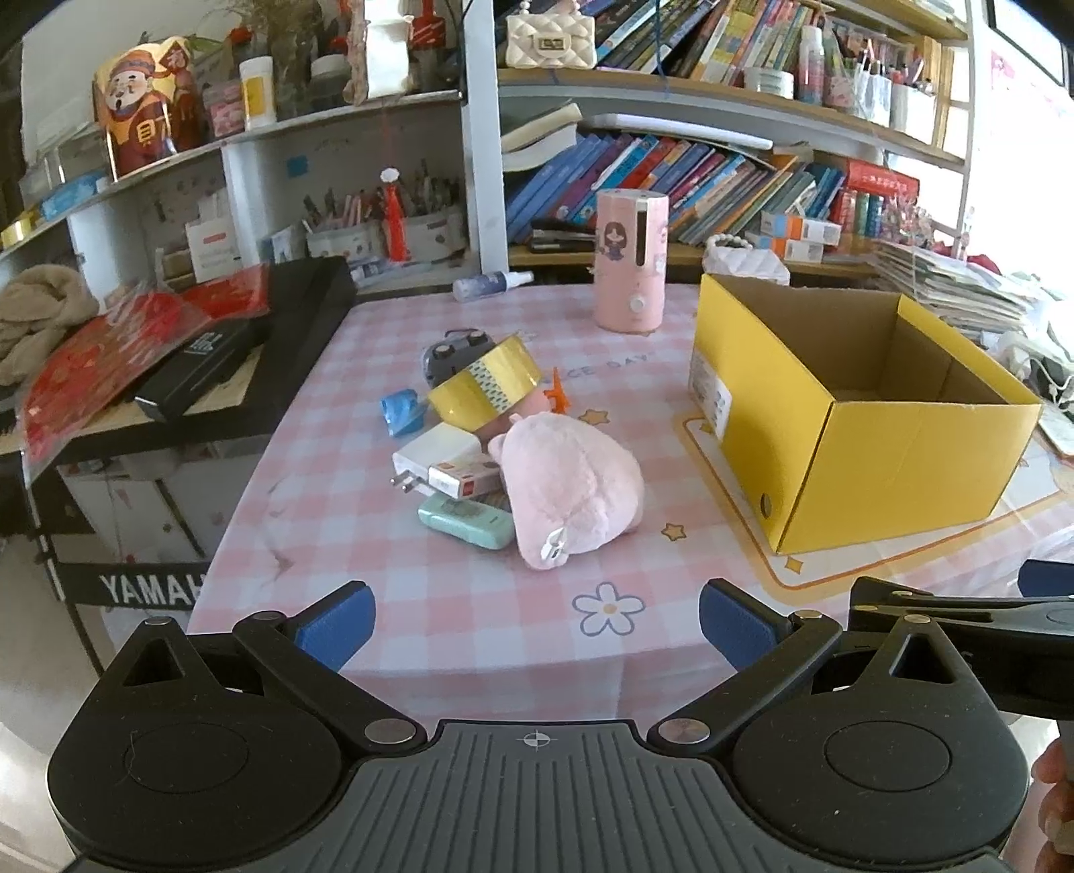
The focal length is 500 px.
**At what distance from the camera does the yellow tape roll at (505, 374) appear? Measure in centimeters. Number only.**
36

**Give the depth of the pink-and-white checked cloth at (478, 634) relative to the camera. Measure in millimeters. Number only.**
264

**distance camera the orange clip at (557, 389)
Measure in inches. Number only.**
15

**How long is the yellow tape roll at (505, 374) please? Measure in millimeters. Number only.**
83

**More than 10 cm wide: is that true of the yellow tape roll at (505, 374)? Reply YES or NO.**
NO

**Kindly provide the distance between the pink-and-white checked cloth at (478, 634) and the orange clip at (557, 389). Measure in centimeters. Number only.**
21

